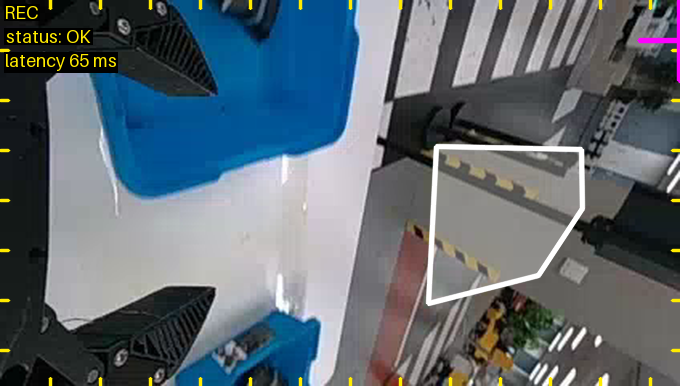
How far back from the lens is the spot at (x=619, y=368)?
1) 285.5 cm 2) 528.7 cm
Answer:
2
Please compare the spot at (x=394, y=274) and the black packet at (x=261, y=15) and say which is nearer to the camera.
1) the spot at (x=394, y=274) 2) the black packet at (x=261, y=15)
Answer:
2
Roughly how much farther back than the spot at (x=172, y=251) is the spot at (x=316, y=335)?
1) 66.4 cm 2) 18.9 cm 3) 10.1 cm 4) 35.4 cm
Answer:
2
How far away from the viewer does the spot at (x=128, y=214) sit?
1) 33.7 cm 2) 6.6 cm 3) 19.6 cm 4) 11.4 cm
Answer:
1
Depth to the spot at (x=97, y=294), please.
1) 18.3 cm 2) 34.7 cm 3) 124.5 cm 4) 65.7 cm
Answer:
2
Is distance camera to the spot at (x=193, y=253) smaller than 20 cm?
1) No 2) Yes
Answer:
1
